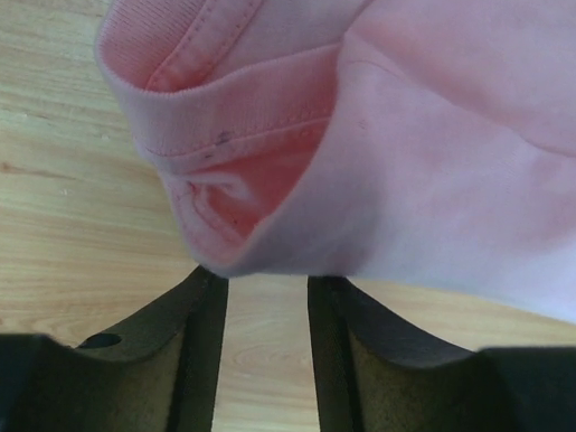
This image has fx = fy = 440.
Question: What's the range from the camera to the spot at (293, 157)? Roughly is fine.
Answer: It's roughly 12 centimetres from the lens.

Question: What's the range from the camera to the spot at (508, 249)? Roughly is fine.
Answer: It's roughly 12 centimetres from the lens.

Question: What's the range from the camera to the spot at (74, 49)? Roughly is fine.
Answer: It's roughly 10 centimetres from the lens.

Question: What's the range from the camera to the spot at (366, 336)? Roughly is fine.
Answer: It's roughly 8 centimetres from the lens.

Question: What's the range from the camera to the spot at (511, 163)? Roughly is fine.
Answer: It's roughly 11 centimetres from the lens.

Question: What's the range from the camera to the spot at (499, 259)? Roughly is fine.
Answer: It's roughly 12 centimetres from the lens.

